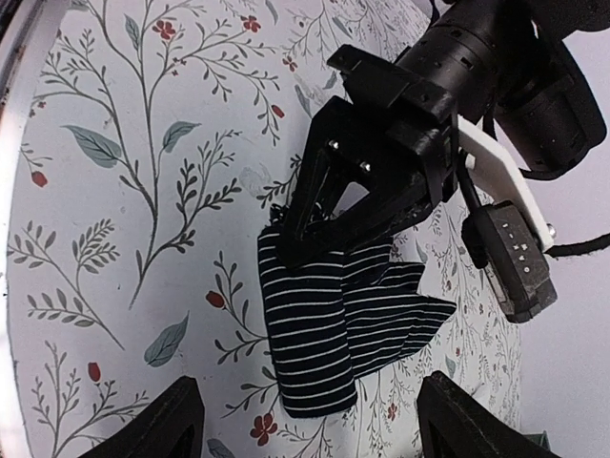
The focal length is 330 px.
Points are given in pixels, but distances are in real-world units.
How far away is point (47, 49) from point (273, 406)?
231 mm

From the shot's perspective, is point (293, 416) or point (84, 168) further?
point (293, 416)

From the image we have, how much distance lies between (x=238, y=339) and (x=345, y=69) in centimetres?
14.1

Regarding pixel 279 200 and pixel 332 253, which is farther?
pixel 279 200

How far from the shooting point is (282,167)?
0.676 feet

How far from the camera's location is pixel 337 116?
0.514 ft

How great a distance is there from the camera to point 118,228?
131 millimetres

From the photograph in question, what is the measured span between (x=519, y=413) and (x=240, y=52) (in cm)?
74.4

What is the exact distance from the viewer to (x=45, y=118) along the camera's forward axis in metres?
0.113

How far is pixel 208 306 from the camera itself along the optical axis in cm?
15.3

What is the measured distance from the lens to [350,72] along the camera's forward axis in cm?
13.1

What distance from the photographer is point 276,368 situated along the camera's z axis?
0.548ft

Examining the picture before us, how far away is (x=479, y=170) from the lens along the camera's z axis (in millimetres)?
142

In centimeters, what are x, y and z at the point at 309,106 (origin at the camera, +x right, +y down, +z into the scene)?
(0.2, -9.2, 23.8)

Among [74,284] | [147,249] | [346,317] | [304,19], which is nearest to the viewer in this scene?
[74,284]

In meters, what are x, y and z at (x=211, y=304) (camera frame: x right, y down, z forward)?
(-0.048, 0.039, 0.154)

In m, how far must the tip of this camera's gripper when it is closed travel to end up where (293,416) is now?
0.091

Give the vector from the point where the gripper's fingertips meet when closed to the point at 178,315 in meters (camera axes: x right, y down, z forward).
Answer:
(-0.062, -0.010, 0.048)

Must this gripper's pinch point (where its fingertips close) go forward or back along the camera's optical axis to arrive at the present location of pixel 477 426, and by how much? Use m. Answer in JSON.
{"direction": "back", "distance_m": 0.034}

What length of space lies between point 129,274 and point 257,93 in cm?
14.2

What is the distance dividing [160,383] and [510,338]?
562 mm

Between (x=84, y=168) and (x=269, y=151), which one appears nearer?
(x=84, y=168)

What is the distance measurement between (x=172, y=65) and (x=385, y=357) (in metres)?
0.229

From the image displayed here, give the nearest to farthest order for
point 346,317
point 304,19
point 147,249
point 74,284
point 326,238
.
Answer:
point 74,284 → point 147,249 → point 326,238 → point 346,317 → point 304,19

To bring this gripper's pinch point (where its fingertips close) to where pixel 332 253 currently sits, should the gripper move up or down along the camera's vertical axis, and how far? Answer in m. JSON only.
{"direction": "up", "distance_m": 0.039}

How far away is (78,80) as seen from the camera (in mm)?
126

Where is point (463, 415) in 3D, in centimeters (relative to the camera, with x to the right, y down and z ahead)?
(4.0, 4.8, 6.6)
